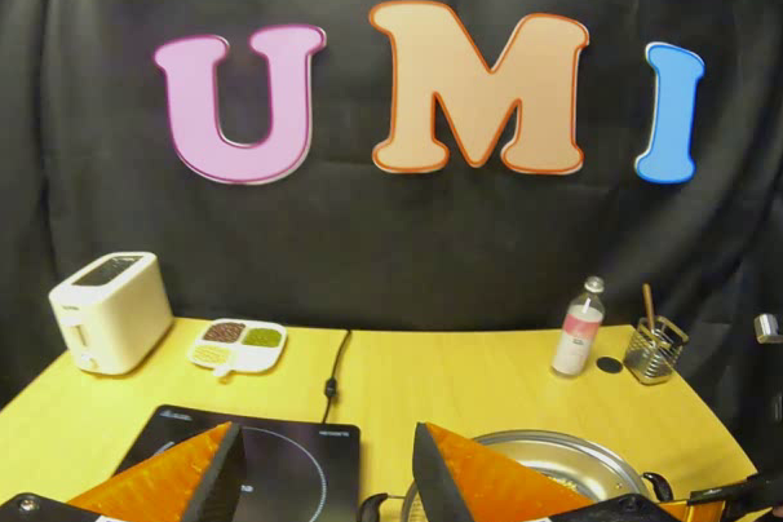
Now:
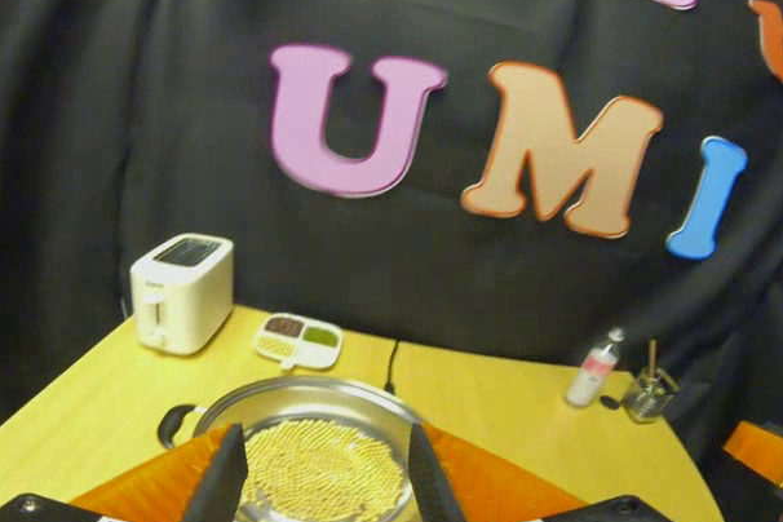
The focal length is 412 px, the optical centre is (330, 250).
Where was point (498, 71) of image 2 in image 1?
[377, 14]
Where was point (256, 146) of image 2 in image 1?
[163, 152]
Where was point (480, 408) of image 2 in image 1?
[447, 395]
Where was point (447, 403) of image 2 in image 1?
[406, 393]
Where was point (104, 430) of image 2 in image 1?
[42, 452]
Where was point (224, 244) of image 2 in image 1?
[145, 257]
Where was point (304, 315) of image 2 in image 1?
[246, 318]
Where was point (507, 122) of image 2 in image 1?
[402, 66]
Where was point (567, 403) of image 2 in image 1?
[556, 374]
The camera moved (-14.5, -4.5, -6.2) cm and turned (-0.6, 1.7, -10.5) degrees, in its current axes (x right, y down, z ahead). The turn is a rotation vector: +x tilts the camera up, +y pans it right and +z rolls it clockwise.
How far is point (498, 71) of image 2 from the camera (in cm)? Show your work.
In image 1: (377, 14)
Lens distortion: too large to triangulate
Depth by eye ≈ 57.1 cm
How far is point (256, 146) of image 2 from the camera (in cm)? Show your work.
In image 1: (163, 152)
Lens distortion: too large to triangulate
Depth by eye ≈ 70.8 cm
